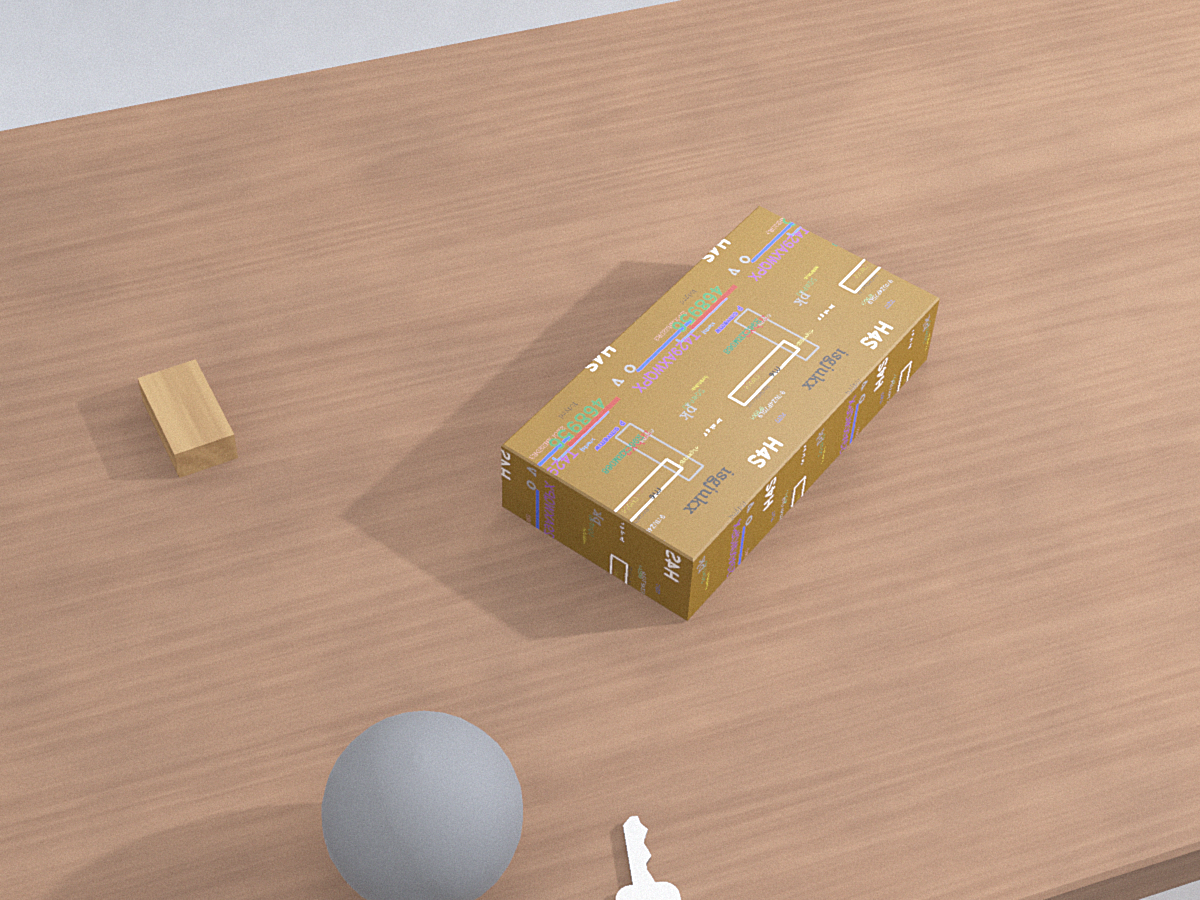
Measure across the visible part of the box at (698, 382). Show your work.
Actual span ≈ 9.7 cm
Opposite edges: (634, 323), (811, 485)
Span in pixels = √((811 − 634)² + (485 − 323)²) = 240 px
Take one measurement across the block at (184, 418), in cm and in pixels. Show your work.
Actual span ≈ 2.7 cm
Opposite edges: (157, 432), (217, 403)
Span in pixels = √((217 − 157)² + (432 − 403)²) = 67 px
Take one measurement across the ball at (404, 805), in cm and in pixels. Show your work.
Actual span ≈ 6.5 cm
Opposite edges: (321, 805), (522, 805)
Span in pixels = 522 − 321 = 201 px
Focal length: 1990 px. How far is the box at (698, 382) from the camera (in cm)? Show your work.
Distance = focal length × actual span ÷ span in pixels = 1990 × 9.7 ÷ 240 = 80.4 cm
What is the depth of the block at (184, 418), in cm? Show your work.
Distance = focal length × actual span ÷ span in pixels = 1990 × 2.7 ÷ 67 = 80.2 cm
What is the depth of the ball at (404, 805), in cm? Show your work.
Distance = focal length × actual span ÷ span in pixels = 1990 × 6.5 ÷ 201 = 64.4 cm
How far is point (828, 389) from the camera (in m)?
0.786
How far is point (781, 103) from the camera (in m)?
0.962
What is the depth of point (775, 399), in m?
0.782
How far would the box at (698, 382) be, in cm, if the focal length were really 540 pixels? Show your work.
Distance = focal length × actual span ÷ span in pixels = 540 × 9.7 ÷ 240 = 21.8 cm
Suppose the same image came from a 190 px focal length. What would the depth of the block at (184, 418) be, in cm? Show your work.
Distance = focal length × actual span ÷ span in pixels = 190 × 2.7 ÷ 67 = 7.7 cm
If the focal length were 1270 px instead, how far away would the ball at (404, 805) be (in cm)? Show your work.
Distance = focal length × actual span ÷ span in pixels = 1270 × 6.5 ÷ 201 = 41.1 cm
